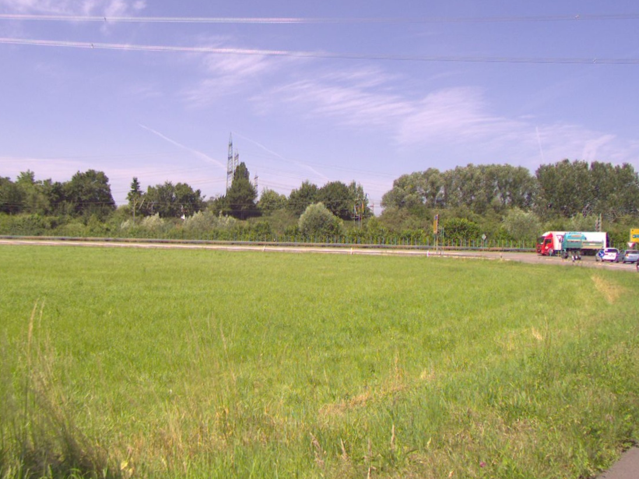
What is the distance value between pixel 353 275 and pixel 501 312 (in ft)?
52.3

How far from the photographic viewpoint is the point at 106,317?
15.8m

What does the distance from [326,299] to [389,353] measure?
28.9 ft

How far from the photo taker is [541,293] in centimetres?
3004

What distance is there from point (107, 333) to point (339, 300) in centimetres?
1049

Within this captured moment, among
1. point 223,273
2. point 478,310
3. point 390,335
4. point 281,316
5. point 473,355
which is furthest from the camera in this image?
point 223,273

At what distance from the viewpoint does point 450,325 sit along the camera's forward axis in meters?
18.4

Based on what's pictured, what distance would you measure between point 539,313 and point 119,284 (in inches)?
661

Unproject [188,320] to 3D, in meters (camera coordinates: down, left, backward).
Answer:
(2.17, 3.65, -15.83)

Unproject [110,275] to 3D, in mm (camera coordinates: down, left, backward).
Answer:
(1900, 11530, -30755)

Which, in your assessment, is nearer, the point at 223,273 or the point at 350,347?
the point at 350,347

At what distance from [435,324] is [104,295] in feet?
38.6

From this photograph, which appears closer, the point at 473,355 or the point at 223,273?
the point at 473,355

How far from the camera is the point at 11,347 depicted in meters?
11.4

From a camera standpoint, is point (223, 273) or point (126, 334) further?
point (223, 273)

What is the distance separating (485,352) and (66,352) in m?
9.21

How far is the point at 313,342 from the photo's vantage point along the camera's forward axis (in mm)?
13868

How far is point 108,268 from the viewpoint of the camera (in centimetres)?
3517

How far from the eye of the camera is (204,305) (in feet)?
61.6

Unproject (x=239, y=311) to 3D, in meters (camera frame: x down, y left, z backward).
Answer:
(2.23, 2.58, -18.45)

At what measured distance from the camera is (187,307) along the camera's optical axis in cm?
1852

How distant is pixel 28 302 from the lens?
17629 millimetres

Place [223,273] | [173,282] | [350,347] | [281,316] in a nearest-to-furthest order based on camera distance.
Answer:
[350,347], [281,316], [173,282], [223,273]
